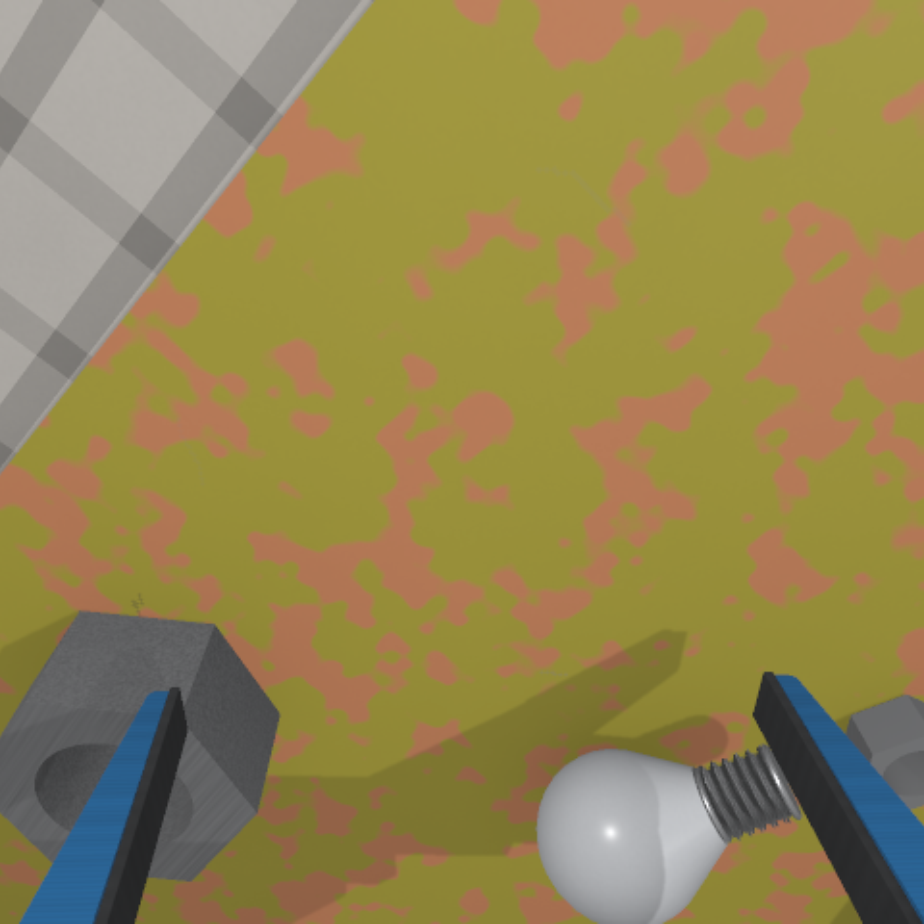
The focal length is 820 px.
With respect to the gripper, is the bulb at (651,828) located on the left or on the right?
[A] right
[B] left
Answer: A
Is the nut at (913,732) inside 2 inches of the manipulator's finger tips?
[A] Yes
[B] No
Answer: B
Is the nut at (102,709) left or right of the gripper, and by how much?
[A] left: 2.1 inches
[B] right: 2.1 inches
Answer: A
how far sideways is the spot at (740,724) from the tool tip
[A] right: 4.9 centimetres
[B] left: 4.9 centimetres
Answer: A
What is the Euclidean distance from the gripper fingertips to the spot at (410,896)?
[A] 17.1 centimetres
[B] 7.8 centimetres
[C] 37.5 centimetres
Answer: B
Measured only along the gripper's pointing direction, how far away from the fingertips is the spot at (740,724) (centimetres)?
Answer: 1.6 centimetres.
